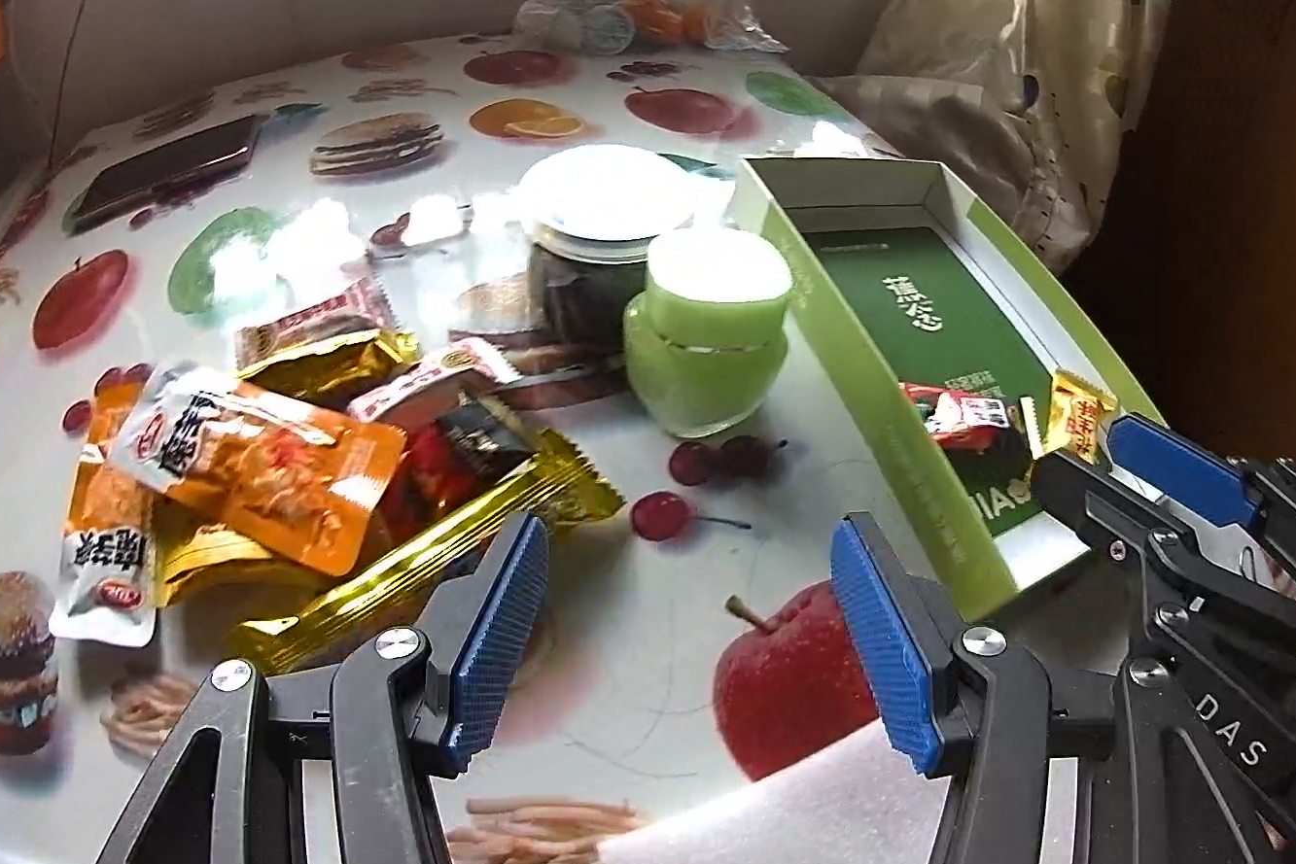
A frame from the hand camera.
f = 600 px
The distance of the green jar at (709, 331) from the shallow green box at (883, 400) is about 3in.
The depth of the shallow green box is 9in.
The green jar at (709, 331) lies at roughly 7in from the camera.
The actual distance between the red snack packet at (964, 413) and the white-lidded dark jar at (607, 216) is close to 7in.
